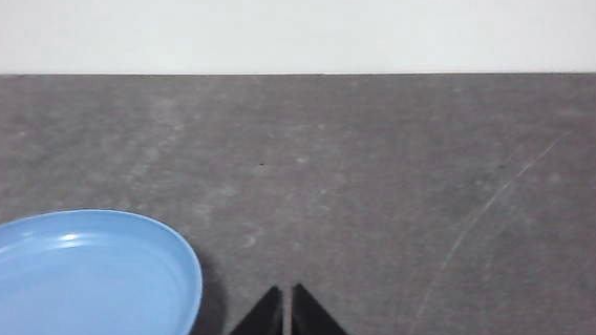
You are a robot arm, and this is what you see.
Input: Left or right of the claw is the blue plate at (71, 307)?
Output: left
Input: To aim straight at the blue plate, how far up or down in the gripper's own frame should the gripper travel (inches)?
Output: 4.1 down
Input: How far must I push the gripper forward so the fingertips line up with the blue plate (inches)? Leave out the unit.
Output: 5.8
